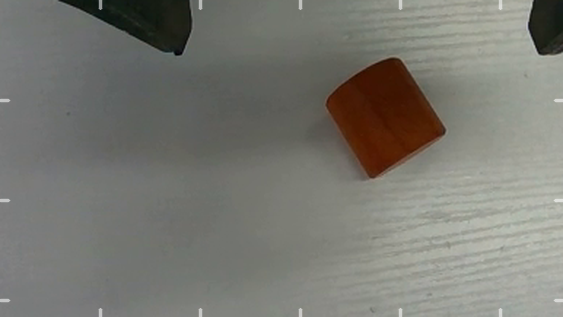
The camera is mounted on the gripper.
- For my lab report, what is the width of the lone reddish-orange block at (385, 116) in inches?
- 1.1 in
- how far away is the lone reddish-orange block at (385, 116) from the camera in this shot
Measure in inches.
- 6.9 in
